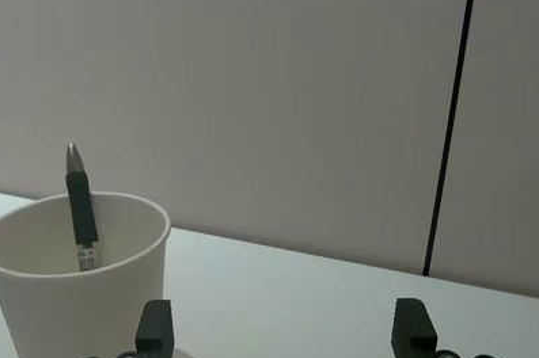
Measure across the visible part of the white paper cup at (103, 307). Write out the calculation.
Physical span ≈ 7.1 cm
Edges: (14, 342), (162, 285)
Apparent span = sqrt((162 - 14)^2 + (342 - 285)^2) = 159 px
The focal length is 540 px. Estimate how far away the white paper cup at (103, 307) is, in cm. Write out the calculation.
Distance = focal length * physical span / apparent span = 540 * 7.1 / 159 = 24.1 cm
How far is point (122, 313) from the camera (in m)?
0.237
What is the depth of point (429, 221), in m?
0.422
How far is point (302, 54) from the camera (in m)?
0.405
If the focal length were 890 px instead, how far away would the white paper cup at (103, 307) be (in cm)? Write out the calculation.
Distance = focal length * physical span / apparent span = 890 * 7.1 / 159 = 39.7 cm
